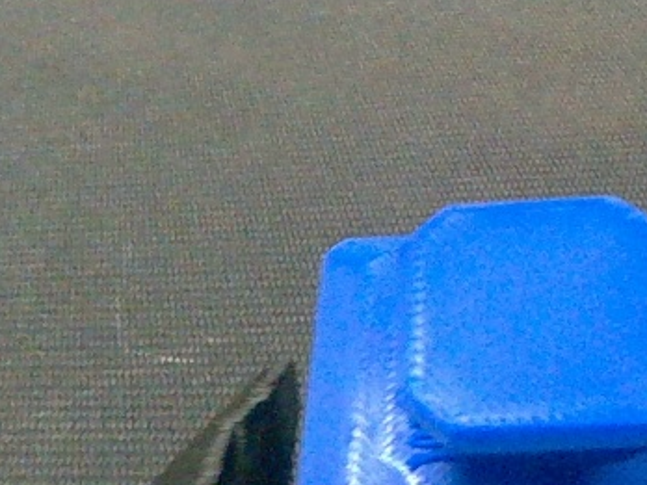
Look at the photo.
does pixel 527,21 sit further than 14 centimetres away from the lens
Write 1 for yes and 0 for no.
1
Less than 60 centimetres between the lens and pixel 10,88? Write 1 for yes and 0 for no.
1
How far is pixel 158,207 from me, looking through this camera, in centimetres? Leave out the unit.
20.7
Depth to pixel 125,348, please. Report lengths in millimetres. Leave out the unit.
177
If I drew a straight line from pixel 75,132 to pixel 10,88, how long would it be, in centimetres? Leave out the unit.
4.1
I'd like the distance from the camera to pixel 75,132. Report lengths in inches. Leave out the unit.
9.3
